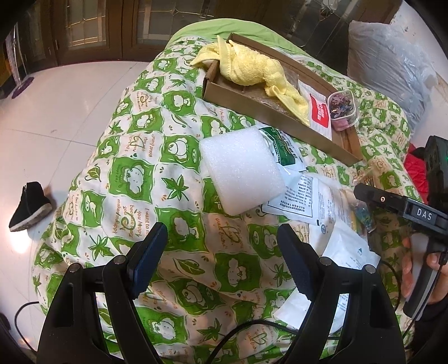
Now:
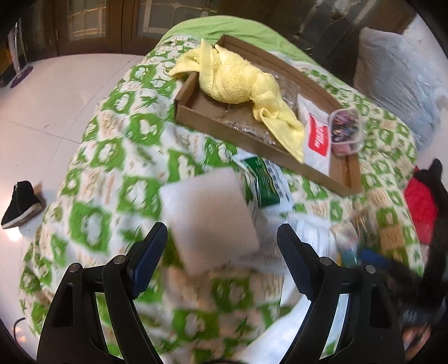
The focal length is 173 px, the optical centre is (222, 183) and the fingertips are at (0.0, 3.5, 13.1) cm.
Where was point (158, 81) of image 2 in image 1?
[182, 70]
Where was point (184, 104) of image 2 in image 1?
[212, 82]
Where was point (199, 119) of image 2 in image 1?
[226, 93]
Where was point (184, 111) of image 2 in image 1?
[213, 86]
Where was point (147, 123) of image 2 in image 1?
[180, 98]
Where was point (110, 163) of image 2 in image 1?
[149, 128]
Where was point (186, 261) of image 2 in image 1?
[227, 201]
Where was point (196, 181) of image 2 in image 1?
[229, 134]
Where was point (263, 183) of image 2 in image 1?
[279, 145]
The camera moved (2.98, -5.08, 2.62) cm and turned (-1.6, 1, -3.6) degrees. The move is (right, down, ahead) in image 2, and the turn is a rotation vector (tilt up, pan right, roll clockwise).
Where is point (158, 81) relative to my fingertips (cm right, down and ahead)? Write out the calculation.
In image 1: (182, 70)
Lens distortion: too large to triangulate
Estimated depth ≈ 18.6 cm
Right of the camera ≈ -8.3 cm
Down from the camera ≈ -13.2 cm
Offset = (right, down, depth) − fingertips = (-8.3, -13.2, 18.6) − (0.0, 3.5, 13.1) = (-8.3, -16.7, 5.5) cm
Between the fingers? no
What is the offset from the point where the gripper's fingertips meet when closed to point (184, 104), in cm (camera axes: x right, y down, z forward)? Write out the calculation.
In image 1: (212, 82)
Lens distortion: too large to triangulate
Estimated depth ≈ 16.9 cm
Right of the camera ≈ -4.0 cm
Down from the camera ≈ -8.6 cm
Offset = (right, down, depth) − fingertips = (-4.0, -8.6, 16.9) − (0.0, 3.5, 13.1) = (-4.0, -12.1, 3.8) cm
Between the fingers? no
